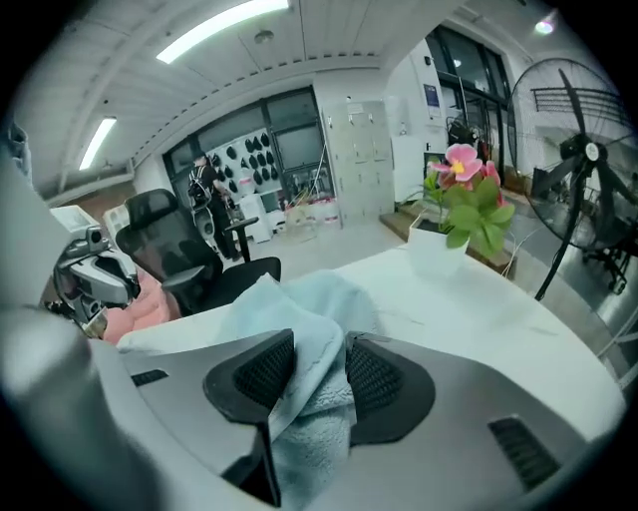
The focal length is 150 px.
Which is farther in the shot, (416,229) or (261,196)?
(261,196)

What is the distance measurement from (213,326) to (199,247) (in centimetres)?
90.7

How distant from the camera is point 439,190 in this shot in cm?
12.2

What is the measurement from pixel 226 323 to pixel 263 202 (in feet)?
10.32

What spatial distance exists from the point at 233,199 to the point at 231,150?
1009mm

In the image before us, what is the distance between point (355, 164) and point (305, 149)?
3.683 ft

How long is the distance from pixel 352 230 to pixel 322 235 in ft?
1.57

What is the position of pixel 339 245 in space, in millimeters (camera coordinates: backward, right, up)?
(-2006, 263, 179)

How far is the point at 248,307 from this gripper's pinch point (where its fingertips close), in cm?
8.5

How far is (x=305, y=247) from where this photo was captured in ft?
7.16

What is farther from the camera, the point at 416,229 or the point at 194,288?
the point at 194,288

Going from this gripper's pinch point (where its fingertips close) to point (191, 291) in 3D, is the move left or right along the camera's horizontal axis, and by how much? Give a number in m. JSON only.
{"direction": "left", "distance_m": 0.688}

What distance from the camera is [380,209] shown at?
90.53 inches

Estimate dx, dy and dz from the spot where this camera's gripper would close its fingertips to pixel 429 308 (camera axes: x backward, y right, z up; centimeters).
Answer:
(-3.2, 12.5, -0.2)

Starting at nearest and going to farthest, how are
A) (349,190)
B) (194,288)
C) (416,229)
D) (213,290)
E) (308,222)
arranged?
(416,229)
(194,288)
(213,290)
(349,190)
(308,222)

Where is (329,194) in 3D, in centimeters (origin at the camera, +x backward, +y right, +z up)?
(-279.8, 18.6, 125.2)

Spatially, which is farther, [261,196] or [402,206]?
[261,196]

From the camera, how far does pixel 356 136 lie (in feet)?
5.73

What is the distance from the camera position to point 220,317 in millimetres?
186

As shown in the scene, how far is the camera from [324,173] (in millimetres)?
2608

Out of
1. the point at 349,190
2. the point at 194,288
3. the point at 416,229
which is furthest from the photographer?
the point at 349,190

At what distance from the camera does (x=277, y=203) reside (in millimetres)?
2871

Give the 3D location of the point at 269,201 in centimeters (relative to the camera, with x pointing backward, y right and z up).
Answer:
(-286.7, -102.0, 116.3)

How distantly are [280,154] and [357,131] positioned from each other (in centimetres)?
148.8

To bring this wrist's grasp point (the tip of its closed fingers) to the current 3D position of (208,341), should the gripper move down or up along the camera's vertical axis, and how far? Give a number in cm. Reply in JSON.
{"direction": "down", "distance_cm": 5.4}

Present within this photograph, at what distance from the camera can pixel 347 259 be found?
169.2 cm

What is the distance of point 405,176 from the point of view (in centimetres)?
198.0
